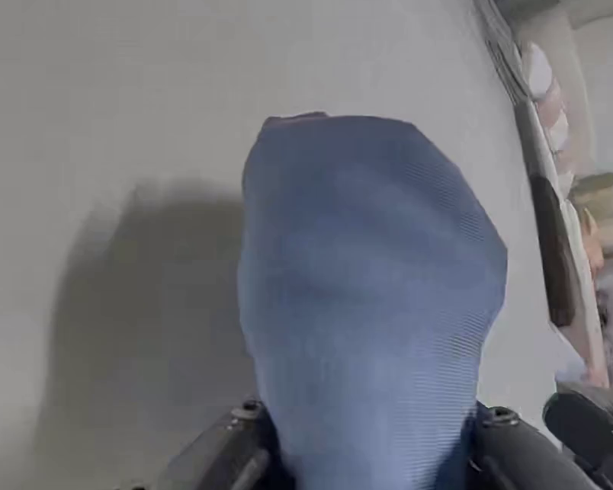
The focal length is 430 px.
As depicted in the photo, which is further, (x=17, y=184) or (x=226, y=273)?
(x=226, y=273)

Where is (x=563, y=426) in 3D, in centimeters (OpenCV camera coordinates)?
(17.7, 13.6, 25.6)

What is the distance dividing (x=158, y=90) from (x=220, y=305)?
0.277 ft

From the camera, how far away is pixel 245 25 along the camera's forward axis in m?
0.201

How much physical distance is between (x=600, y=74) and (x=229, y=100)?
3879 millimetres

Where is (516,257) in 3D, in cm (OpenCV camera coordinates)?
(35.6, 2.6, 67.9)

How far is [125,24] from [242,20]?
0.075 metres

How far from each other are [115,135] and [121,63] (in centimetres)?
2.8

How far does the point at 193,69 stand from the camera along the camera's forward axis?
169 mm

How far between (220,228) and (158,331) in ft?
0.161

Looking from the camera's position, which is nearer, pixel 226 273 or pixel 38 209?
pixel 38 209

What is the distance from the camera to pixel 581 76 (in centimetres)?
278.1

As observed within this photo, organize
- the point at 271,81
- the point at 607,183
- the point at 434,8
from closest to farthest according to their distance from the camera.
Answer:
the point at 271,81, the point at 434,8, the point at 607,183

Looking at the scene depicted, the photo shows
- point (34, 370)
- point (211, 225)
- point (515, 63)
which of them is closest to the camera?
point (34, 370)

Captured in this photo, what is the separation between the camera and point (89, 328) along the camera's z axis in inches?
4.74

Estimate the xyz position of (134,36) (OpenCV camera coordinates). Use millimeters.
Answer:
(-68, -76, 145)

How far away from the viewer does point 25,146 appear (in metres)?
0.110

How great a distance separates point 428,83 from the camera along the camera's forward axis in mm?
449

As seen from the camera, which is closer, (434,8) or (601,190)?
(434,8)

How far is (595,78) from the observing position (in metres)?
2.903

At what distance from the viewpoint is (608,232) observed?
15.081 feet

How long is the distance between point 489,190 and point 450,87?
0.558ft

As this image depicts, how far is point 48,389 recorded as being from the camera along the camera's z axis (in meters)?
0.105
